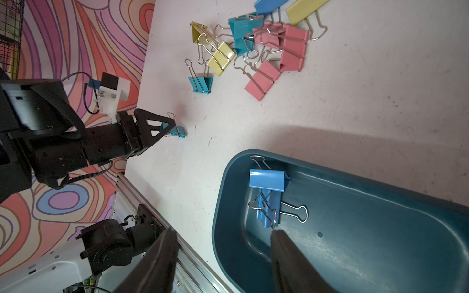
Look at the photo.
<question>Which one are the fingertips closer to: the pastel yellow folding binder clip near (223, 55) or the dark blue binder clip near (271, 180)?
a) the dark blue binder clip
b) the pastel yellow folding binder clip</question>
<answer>a</answer>
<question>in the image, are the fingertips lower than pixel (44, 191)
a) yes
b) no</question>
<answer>a</answer>
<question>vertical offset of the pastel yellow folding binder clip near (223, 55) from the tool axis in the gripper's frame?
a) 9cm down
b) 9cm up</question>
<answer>b</answer>
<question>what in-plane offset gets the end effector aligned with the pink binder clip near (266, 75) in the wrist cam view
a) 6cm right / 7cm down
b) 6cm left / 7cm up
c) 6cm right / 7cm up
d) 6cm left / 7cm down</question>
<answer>c</answer>
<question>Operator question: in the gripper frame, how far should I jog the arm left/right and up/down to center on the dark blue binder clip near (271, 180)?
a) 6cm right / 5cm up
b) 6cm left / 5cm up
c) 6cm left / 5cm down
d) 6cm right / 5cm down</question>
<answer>d</answer>
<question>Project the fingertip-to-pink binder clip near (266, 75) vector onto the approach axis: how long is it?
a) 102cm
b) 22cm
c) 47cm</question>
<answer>b</answer>
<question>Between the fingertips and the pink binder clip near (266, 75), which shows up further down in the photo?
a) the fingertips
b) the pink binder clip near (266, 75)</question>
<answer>a</answer>
